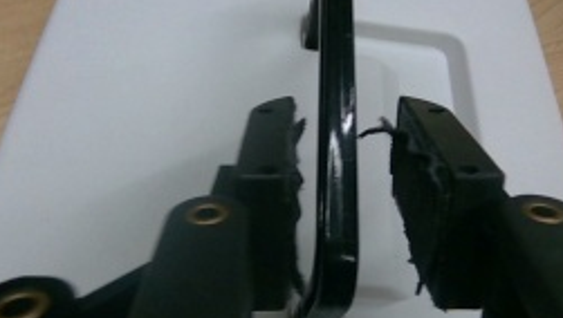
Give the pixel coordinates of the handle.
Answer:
[337, 86]

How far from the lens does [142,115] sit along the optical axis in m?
0.158

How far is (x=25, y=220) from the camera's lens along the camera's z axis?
13.0cm

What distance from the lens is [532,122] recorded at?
0.170 metres

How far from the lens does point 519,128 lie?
168 mm

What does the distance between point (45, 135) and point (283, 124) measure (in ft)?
0.274

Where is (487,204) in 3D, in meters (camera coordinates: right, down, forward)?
(0.034, 0.008, 0.078)

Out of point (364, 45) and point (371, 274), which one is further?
point (364, 45)

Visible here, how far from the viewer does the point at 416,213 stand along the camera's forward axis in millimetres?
93

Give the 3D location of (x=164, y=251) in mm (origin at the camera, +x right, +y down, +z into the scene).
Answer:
(-16, 13, 68)

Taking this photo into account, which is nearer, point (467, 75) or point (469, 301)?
point (469, 301)

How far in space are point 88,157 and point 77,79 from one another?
3.2 centimetres

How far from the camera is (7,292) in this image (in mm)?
65

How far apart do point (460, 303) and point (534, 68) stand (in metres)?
0.134

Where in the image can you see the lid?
(117, 52)

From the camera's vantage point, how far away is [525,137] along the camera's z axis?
0.166m

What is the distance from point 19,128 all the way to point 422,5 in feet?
0.484

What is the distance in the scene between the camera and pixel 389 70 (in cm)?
17.6

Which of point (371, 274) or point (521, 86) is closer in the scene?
point (371, 274)
